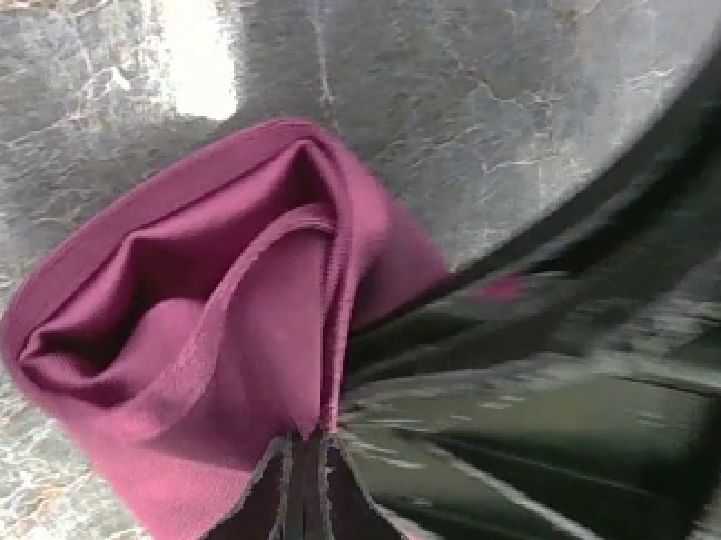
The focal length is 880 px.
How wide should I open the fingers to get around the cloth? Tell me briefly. 2.8 inches, roughly.
